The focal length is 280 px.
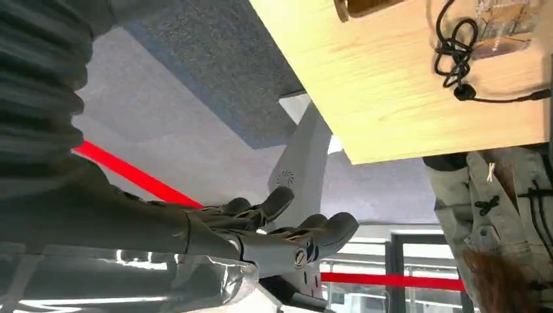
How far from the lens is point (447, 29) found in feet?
0.968

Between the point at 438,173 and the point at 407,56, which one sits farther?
the point at 438,173

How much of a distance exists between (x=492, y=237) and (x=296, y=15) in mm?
589

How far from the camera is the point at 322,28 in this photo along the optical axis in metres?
0.323

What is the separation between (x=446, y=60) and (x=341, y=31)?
0.126m

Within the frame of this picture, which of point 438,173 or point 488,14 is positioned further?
point 438,173

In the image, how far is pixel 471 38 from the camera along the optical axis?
0.297m

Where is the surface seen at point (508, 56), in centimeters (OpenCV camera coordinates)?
(25.7, -11.3, 31.0)

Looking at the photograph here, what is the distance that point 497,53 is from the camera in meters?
0.305

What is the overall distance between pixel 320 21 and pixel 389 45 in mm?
85

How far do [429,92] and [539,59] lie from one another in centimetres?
10.9

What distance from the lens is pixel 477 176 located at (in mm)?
591

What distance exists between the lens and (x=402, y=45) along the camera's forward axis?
0.321 meters

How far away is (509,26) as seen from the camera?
0.280 m

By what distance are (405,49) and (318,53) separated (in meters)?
0.101

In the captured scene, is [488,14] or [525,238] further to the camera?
[525,238]

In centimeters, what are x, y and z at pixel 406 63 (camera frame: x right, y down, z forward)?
(15.7, -11.5, 33.9)

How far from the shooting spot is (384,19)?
301 millimetres

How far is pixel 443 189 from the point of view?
0.653 meters

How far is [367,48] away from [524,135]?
11.07 inches

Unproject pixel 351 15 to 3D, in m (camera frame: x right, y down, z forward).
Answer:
(0.046, -0.088, 0.172)
